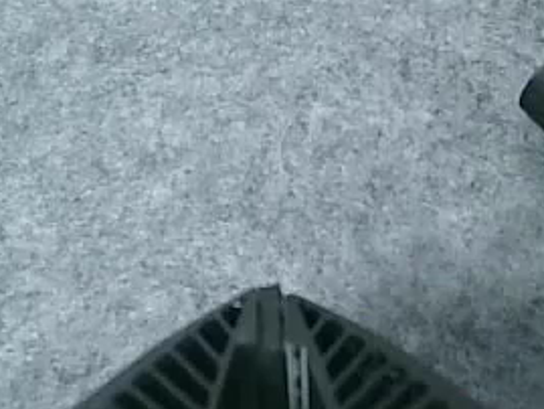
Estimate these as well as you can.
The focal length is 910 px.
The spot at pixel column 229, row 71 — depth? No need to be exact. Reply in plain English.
Maybe 22 centimetres.
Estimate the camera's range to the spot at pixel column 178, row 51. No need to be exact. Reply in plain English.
Somewhere near 22 centimetres.
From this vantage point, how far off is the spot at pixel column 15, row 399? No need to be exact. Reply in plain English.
About 19 centimetres from the camera.
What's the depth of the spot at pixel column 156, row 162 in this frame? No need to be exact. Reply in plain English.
Roughly 21 centimetres.
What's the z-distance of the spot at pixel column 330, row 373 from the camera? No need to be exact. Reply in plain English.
Maybe 11 centimetres.
